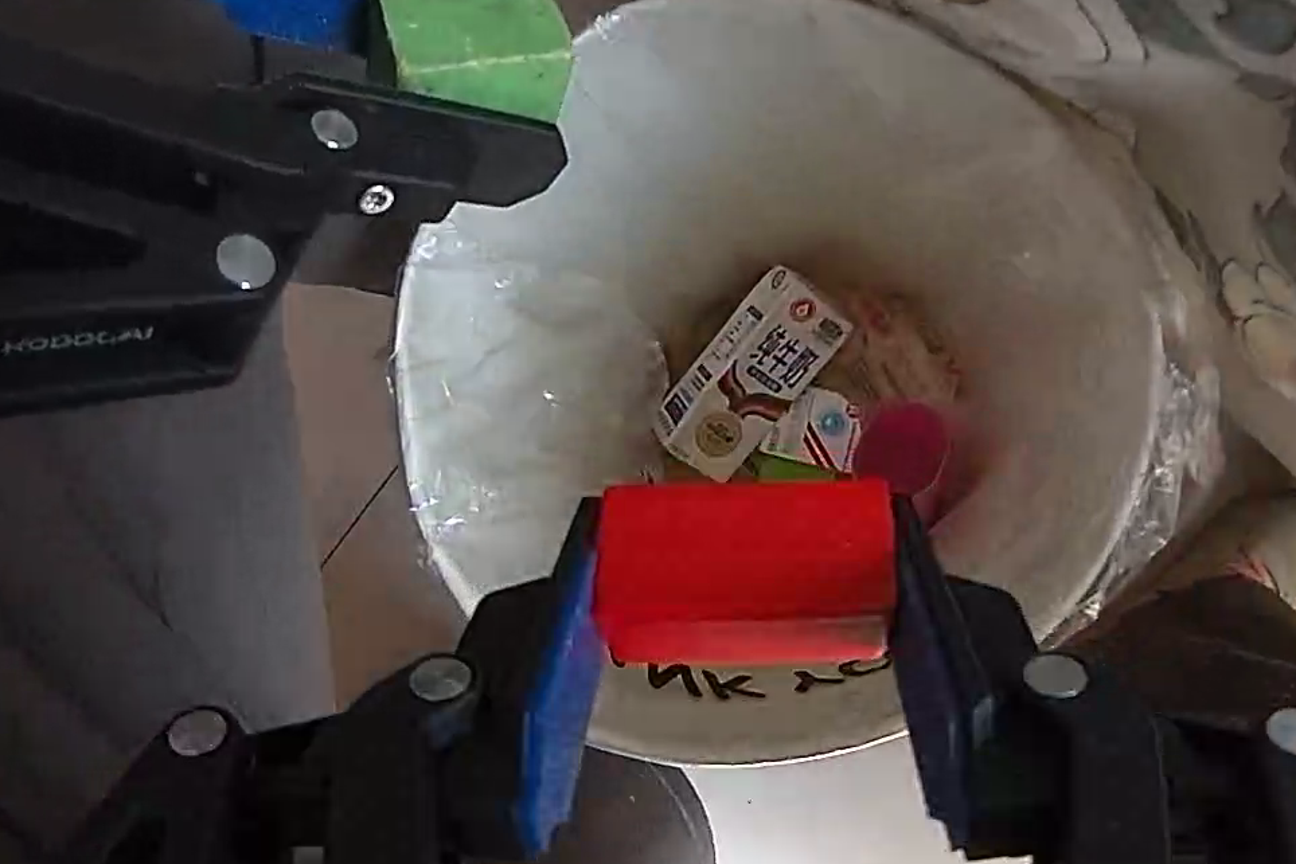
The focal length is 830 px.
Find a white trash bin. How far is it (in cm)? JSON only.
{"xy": [741, 132], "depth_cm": 35.0}
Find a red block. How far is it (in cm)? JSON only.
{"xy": [779, 569], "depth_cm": 10.2}
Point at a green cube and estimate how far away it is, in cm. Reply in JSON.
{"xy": [480, 35], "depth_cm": 11.8}
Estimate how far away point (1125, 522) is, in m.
0.210
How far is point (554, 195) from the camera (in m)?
0.314
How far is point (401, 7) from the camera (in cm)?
11.7
